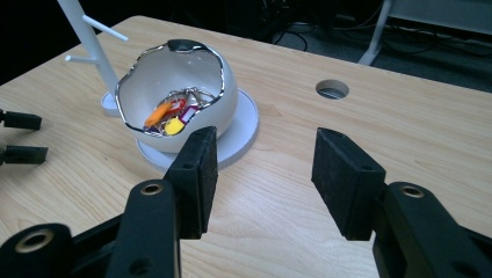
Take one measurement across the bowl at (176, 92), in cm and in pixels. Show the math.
True size ≈ 13.1 cm
Opposite edges: (122, 117), (232, 73)
Apparent size = √((232 - 122)² + (117 - 73)²) = 118 px
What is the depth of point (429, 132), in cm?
31.8
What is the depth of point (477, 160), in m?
0.287
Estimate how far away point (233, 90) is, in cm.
27.4
